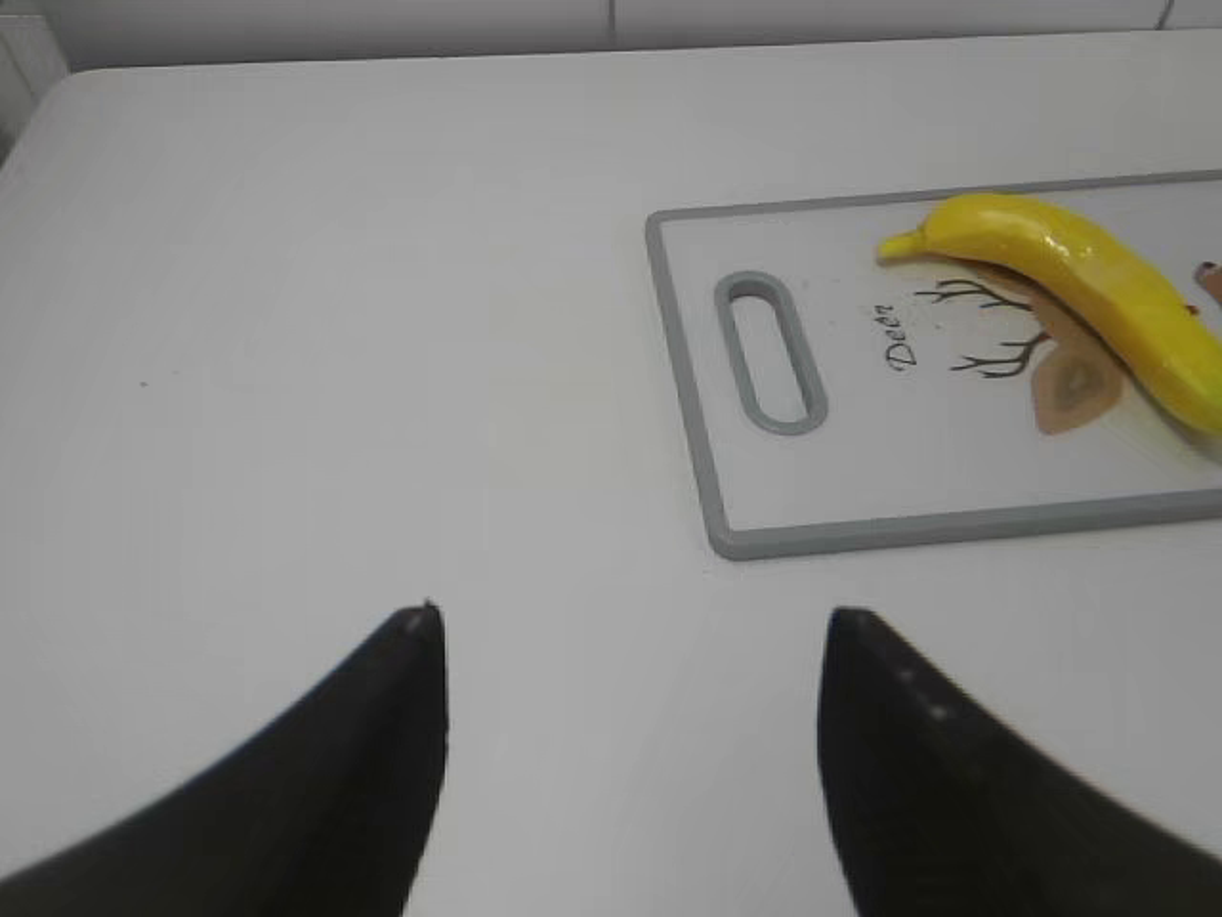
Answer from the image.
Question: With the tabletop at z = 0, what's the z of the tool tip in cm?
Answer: 22.3

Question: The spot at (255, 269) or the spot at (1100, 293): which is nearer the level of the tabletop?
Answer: spot at (255, 269)

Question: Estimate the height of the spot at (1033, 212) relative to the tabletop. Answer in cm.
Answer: 3.7

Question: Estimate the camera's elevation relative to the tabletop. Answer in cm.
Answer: 33.6

